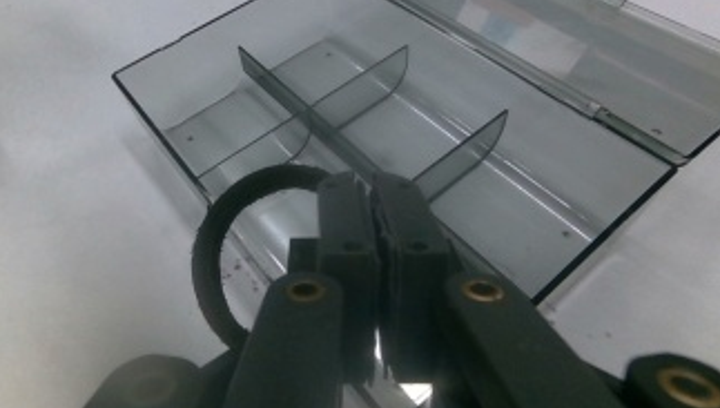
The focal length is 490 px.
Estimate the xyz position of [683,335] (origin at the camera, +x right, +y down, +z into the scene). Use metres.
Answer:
(0.109, 0.044, 0.175)

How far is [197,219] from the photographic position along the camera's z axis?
0.208 metres

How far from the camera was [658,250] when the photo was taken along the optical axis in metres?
0.192

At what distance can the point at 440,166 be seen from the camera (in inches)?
7.50

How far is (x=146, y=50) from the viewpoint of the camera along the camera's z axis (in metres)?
0.276

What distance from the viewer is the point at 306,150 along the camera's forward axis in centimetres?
22.0

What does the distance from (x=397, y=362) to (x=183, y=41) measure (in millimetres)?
185

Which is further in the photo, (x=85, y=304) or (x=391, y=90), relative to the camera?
(x=391, y=90)

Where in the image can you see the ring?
(203,250)

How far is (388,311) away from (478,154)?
142 millimetres

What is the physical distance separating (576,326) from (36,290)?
0.211 meters

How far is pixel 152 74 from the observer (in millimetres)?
212

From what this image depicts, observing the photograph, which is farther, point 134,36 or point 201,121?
point 134,36

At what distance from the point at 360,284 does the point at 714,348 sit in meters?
0.155

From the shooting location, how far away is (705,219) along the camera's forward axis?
0.651 feet

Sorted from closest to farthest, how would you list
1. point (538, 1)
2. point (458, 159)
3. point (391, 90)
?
point (458, 159) < point (391, 90) < point (538, 1)

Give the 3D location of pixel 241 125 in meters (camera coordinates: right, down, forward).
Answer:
(-0.059, -0.039, 0.238)

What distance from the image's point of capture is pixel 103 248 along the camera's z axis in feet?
0.665
